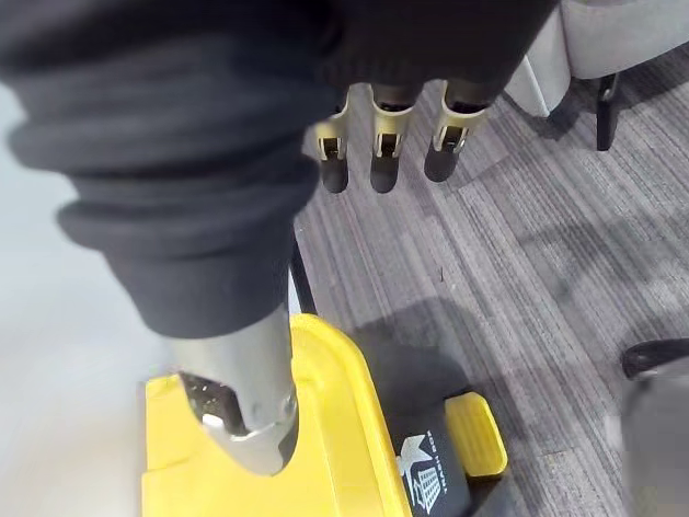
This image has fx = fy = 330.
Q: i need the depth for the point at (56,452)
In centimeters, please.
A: 34.4 centimeters, roughly.
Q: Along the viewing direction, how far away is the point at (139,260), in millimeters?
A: Depth: 46 millimeters.
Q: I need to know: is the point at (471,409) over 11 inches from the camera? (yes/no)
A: yes
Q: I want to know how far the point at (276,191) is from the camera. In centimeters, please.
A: Depth: 5.2 centimeters.
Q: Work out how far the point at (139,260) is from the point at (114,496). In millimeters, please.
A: roughly 483 millimeters
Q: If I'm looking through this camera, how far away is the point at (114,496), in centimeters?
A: Close to 36.2 centimeters.
